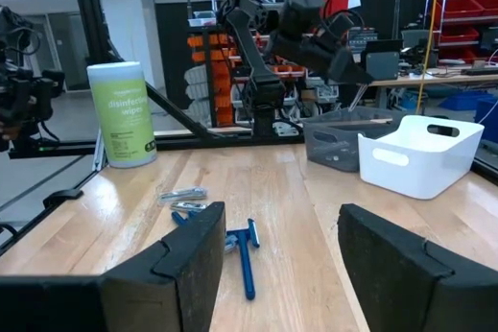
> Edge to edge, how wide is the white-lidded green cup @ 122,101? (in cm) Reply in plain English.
The physical width of the white-lidded green cup @ 122,101 comes out to 9.9 centimetres.
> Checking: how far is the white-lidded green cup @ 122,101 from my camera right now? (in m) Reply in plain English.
The white-lidded green cup @ 122,101 lies at roughly 0.607 metres from the camera.
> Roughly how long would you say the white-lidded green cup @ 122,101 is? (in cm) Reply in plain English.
From one end to the other, the white-lidded green cup @ 122,101 is roughly 21.0 centimetres.
